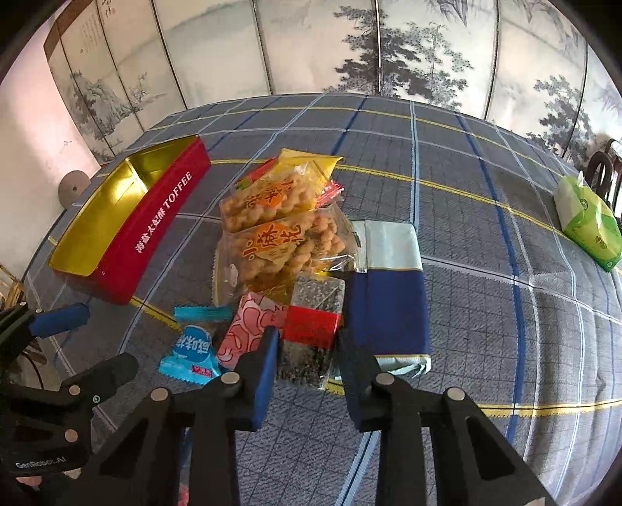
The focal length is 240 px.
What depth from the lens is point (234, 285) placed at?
0.146m

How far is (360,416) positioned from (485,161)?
1.223 ft

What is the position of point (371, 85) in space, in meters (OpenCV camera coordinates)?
(0.258, -0.727, 0.716)

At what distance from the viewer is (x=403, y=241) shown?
0.165m

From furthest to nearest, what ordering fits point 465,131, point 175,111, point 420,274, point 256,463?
point 175,111 > point 465,131 > point 420,274 > point 256,463

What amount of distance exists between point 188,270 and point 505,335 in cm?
26.5

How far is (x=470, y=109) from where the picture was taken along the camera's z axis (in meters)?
0.654

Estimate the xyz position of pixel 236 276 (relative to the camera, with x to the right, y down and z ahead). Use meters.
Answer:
(-0.044, 0.005, 0.147)

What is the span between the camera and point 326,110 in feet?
1.223

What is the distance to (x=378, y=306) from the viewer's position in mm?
139

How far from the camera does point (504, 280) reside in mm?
152

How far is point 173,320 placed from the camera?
167 millimetres

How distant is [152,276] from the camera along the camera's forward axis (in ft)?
0.644

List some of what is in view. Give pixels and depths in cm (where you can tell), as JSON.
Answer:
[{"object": "soft green tissue pack", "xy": [587, 225]}, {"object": "small light-blue sachet", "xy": [191, 358], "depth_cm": 12.7}, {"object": "red band", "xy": [311, 327]}, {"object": "thin teal wrapper", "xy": [202, 311], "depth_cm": 15.2}, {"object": "pink patterned pouch", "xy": [253, 327], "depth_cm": 12.9}]

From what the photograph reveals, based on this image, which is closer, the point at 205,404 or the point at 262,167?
the point at 205,404

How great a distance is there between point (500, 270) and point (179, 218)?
0.327 m

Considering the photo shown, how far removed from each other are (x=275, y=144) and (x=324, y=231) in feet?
0.729
